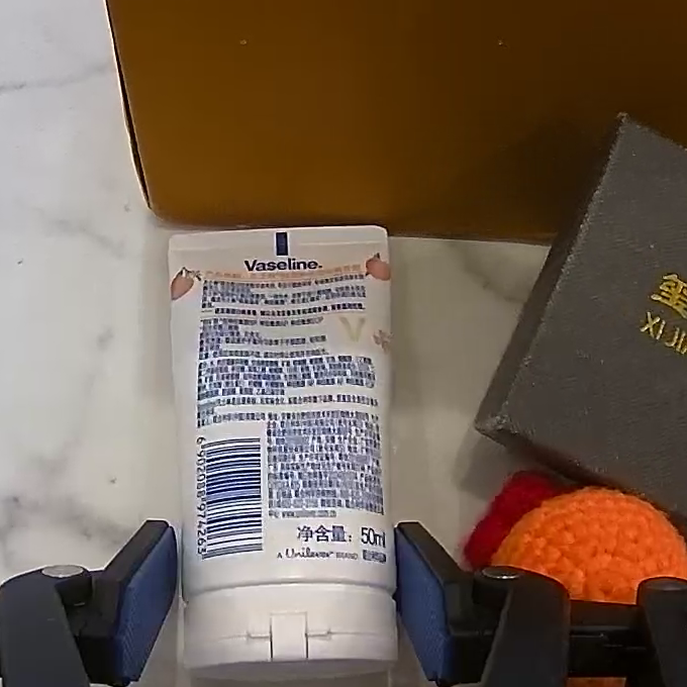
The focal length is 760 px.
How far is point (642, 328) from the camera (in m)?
0.128
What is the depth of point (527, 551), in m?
0.126
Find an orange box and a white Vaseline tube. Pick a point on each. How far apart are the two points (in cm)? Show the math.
Orange box: pixel (405, 27), depth ≈ 12.9 cm
White Vaseline tube: pixel (282, 319), depth ≈ 14.1 cm
Offset in the image plane ≈ 5.8 cm
Depth offset = 14.1 − 12.9 = 1.2 cm
Straight-line distance = √(offset in the image plane² + depth offset²) = √(5.8² + 1.2²) = 5.9 cm
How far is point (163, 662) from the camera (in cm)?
14.4
